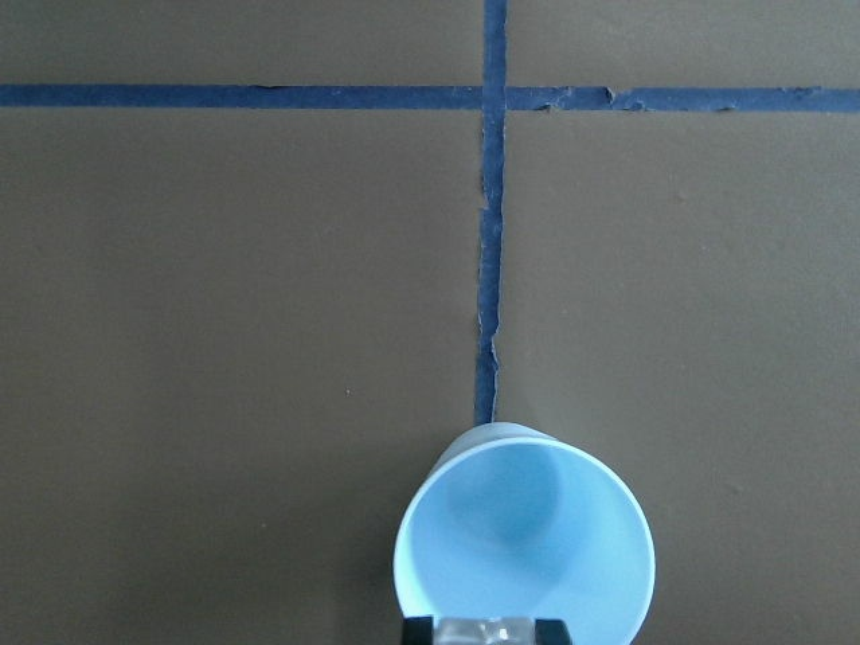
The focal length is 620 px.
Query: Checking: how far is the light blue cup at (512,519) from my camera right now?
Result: Roughly 10.2 inches.
